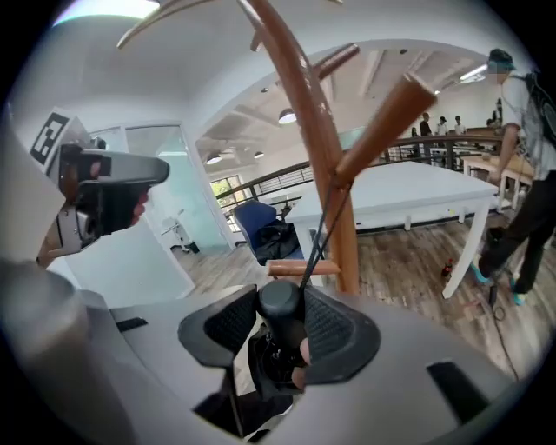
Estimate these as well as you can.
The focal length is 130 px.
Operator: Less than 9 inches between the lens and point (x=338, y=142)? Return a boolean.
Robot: true
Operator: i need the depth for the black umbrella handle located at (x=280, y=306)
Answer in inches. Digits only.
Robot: 3.2
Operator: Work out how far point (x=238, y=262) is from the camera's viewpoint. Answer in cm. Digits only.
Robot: 186.0
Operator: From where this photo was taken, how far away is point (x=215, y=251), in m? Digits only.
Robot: 2.516
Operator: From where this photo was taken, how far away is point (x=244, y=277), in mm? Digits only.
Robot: 1500
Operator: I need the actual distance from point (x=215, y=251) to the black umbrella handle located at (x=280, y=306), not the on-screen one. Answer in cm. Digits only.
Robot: 282.1
